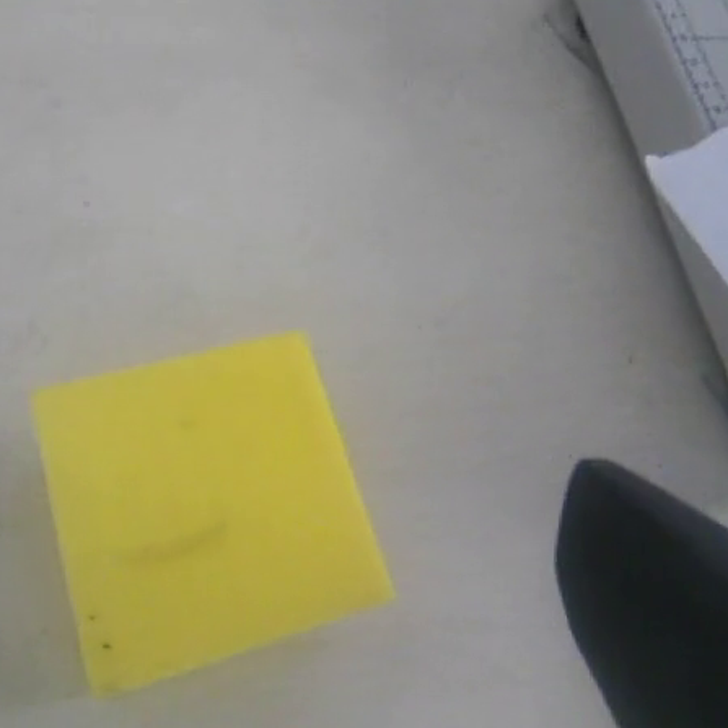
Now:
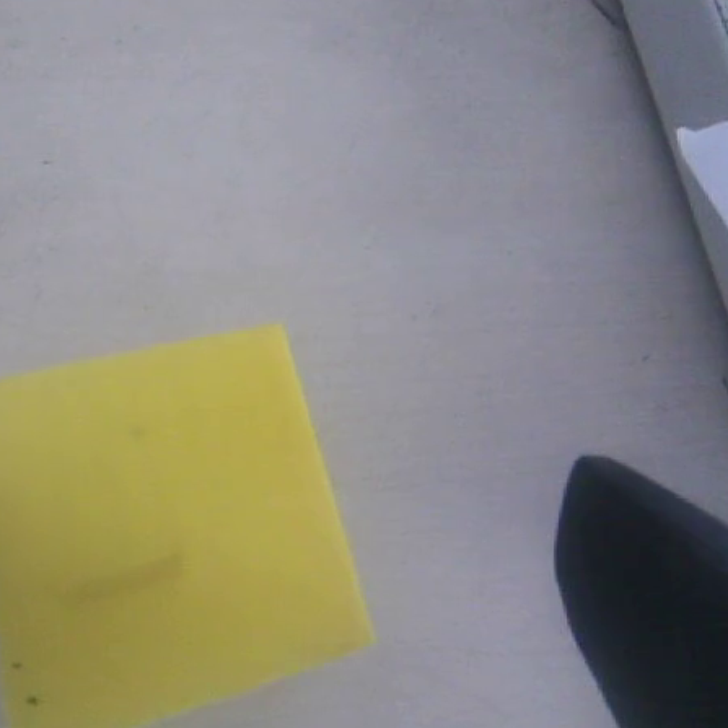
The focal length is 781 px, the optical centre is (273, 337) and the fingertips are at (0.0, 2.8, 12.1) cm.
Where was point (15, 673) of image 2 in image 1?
[91, 624]
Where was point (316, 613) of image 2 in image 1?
[343, 570]
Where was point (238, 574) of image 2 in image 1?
[274, 539]
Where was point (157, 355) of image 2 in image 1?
[197, 360]
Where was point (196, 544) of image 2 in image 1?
[236, 515]
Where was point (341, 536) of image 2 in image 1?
[361, 506]
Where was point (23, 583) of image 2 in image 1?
[94, 549]
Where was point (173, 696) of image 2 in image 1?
[224, 640]
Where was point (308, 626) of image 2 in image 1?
[336, 581]
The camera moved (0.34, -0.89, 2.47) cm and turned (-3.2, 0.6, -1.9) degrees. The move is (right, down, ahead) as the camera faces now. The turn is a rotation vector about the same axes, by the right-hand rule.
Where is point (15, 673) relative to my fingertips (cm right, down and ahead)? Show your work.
In image 1: (91, 624)
Lens distortion: small
Without the rotation = (91, 624) rotated by (3.2, -0.6, 1.9) degrees = (77, 570)
Disparity in y = 570 − 673 = -103 px
Pixels from centre = 570 − 337 = 233 px
Depth = (focal length × move down − pixels from centre × move ahead) / disparity = (781 × (-0.89) − 233 × 2.47) / (-103) = (-695.09 − 575.51) / (-103) = -1270.6 / (-103) = 12.3 cm
Right of the camera = (x − centre x) × depth / focal length = (15 − 273) × 12.3 / 781 = -4.1 cm
Down from the camera = (y − centre y) × depth / focal length = (673 − 337) × 12.3 / 781 = 5.3 cm
From the fingertips = (right, down, depth) − fingertips = (-4.1, 5.3, 12.3) − (0.0, 2.8, 12.1) = (-4.1, 2.5, 0.2) cm
Between the fingers? no
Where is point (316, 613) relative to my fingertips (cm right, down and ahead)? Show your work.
In image 1: (343, 570)
Lens distortion: small
Without the rotation = (343, 570) rotated by (3.2, -0.6, 1.9) degrees = (327, 525)
Disparity in y = 525 − 613 = -88 px
Pixels from centre = 525 − 337 = 188 px
Depth = (focal length × move down − pixels from centre × move ahead) / disparity = (781 × (-0.89) − 188 × 2.47) / (-88) = (-695.09 − 464.36) / (-88) = -1159.45 / (-88) = 13.2 cm
Right of the camera = (x − centre x) × depth / focal length = (316 − 273) × 13.2 / 781 = 0.7 cm
Down from the camera = (y − centre y) × depth / focal length = (613 − 337) × 13.2 / 781 = 4.7 cm
From the fingertips = (right, down, depth) − fingertips = (0.7, 4.7, 13.2) − (0.0, 2.8, 12.1) = (0.7, 1.9, 1.1) cm
Between the fingers? no
